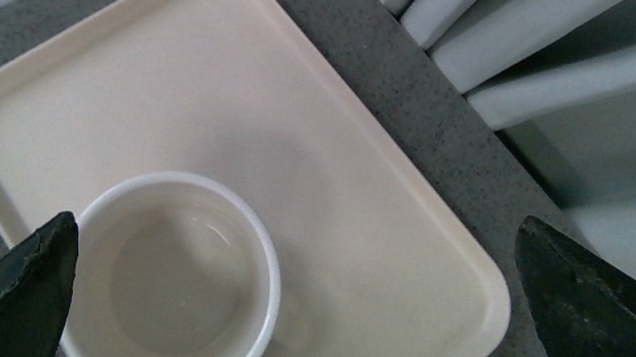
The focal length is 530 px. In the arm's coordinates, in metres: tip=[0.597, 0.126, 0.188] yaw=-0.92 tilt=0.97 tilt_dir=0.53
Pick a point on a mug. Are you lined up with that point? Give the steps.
Mug: at (175, 304)
Going straight down, the gripper lands at: (199, 313)
Gap right in the image ≈ -0.013 m
Gap up in the image ≈ 0.005 m
Image right, in the arm's axes = (cos(yaw), sin(yaw)) = (cos(-0.92), sin(-0.92)) = (0.606, -0.796)
Image up, in the arm's axes = (-sin(yaw), cos(yaw)) = (0.796, 0.606)
Move = gap right * image right + gap up * image up = -0.013 * (0.606, -0.796) + 0.005 * (0.796, 0.606) = (-0.004, 0.013) m
New position = tip + move = (0.597, 0.126) + (-0.004, 0.013) = (0.593, 0.139) m
Length of the move = sqrt((-0.004)^2 + 0.013^2) = 0.014 m
Lined up (within 0.02 m)? 0.014 < 0.02, so yes
